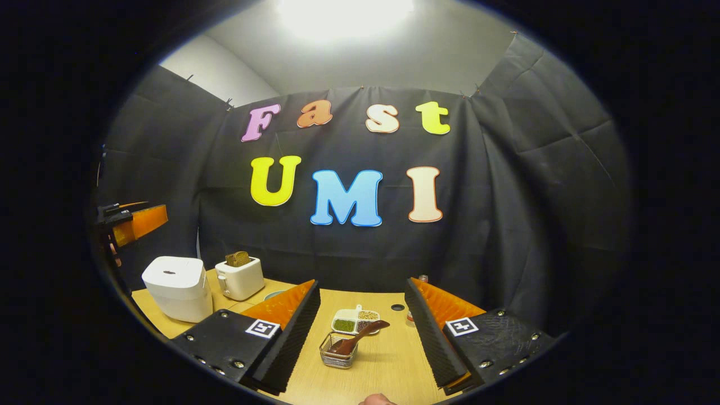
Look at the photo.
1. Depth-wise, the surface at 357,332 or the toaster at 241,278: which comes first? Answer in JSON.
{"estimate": "surface at 357,332"}
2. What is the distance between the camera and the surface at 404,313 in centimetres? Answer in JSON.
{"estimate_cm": 54.3}
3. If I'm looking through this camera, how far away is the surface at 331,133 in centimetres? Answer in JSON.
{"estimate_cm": 93.4}
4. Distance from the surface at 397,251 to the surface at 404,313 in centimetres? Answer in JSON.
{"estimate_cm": 35.3}
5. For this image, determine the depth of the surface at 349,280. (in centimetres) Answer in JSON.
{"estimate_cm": 83.5}
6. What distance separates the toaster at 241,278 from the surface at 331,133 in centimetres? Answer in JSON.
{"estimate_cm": 92.8}
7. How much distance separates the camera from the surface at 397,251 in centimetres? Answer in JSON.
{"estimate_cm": 83.1}
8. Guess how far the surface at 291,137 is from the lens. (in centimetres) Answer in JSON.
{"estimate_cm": 95.0}
